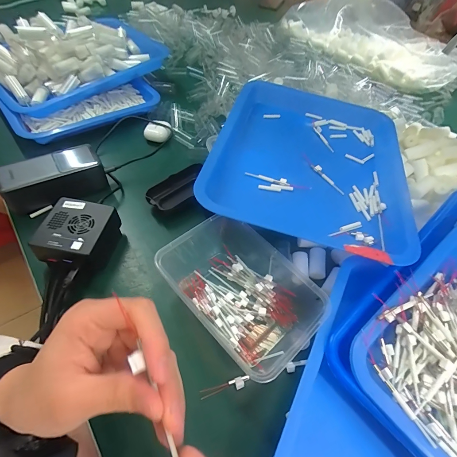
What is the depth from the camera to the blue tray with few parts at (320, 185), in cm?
41.5
